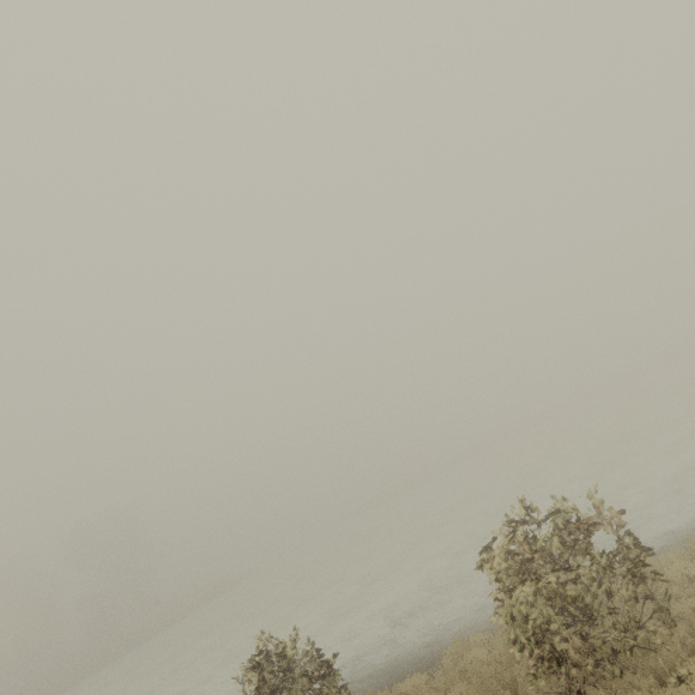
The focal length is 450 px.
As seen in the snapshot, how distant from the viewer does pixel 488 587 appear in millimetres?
13685

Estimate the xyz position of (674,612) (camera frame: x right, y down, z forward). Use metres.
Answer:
(5.24, 4.30, 7.22)

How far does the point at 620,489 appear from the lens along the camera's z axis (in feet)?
57.2

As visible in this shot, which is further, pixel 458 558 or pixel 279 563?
pixel 279 563

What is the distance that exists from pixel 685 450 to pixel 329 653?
16.1 metres

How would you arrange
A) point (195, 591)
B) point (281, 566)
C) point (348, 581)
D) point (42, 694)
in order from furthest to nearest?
1. point (195, 591)
2. point (281, 566)
3. point (42, 694)
4. point (348, 581)

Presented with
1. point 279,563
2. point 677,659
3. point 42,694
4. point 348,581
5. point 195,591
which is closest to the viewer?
point 677,659

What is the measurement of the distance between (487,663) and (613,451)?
2187cm

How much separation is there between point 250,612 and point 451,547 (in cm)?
1661

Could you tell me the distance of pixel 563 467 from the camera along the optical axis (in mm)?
28455

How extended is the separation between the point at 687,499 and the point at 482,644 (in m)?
8.07

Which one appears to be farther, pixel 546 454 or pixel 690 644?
pixel 546 454

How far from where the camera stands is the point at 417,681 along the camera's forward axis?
864 cm

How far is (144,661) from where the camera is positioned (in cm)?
2984

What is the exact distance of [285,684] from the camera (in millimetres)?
7390

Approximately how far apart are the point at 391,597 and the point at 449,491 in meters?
26.2

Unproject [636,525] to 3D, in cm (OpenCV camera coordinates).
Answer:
(831, 520, 1307)

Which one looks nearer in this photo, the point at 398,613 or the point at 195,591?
the point at 398,613

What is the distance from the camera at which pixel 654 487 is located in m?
15.8

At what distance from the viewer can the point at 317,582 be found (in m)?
28.8
